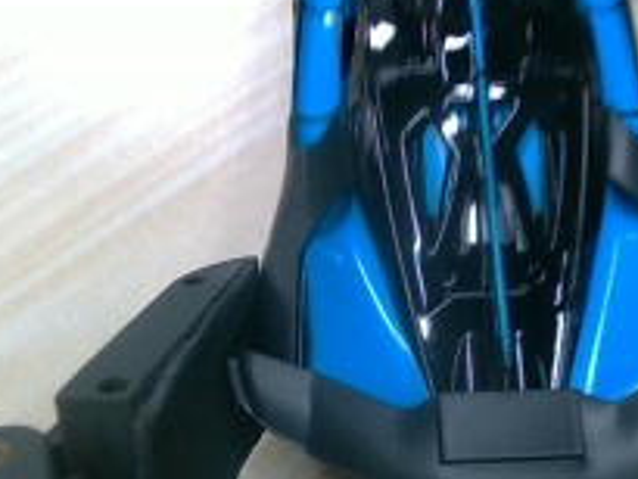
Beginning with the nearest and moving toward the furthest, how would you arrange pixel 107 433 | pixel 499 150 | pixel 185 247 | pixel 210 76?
pixel 107 433 < pixel 499 150 < pixel 185 247 < pixel 210 76

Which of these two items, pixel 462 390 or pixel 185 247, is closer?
pixel 462 390

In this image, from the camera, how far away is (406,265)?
87 millimetres

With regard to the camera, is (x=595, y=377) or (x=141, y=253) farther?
(x=141, y=253)

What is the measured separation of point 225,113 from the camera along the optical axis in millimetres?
151

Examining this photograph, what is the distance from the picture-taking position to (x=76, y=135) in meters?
0.153

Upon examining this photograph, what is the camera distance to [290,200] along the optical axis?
0.314ft

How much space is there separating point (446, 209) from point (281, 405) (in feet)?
0.107

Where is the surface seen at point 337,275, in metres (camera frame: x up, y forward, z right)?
(-0.005, 0.088, 0.003)

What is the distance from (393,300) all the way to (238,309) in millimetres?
19

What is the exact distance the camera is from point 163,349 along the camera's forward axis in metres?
0.074

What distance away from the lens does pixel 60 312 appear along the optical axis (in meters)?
0.133

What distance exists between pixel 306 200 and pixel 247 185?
0.160ft

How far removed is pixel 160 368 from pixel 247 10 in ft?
0.382

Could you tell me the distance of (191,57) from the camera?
6.34 inches

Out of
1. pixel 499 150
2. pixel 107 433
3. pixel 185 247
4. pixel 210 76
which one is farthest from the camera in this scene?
pixel 210 76

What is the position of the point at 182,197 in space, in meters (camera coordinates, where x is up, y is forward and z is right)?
(0.008, 0.142, -0.026)

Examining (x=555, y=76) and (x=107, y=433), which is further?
(x=555, y=76)

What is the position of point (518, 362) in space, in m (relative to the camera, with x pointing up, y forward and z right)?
(-0.015, 0.079, 0.024)

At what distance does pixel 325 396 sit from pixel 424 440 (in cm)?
1.2

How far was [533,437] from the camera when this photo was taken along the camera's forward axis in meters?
0.070

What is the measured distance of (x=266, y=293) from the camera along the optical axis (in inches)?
3.58

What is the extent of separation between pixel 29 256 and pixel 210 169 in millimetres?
37
